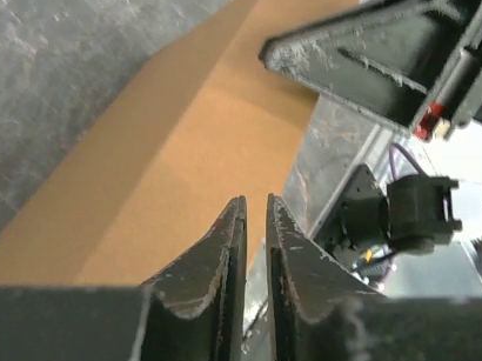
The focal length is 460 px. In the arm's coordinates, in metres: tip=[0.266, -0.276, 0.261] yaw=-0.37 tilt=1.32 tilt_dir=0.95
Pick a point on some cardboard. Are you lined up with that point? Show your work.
Cardboard: at (205, 126)
Going straight down, the gripper lands at: (140, 232)
Gap right in the picture ≈ 0.030 m
Gap up in the picture ≈ 0.057 m
Picture right, in the arm's axes = (cos(yaw), sin(yaw)) = (cos(-0.37), sin(-0.37)) = (0.932, -0.362)
Picture up, in the arm's axes = (-sin(yaw), cos(yaw)) = (0.362, 0.932)
Move = gap right × picture right + gap up × picture up = 0.030 × (0.932, -0.362) + 0.057 × (0.362, 0.932) = (0.049, 0.042) m
Goal = tip + move = (0.266, -0.276) + (0.049, 0.042) = (0.315, -0.234) m
Distance to move = √(0.049² + 0.042²) = 0.065 m
Lined up (within 0.02 m)? 0.065 ≥ 0.02, so no
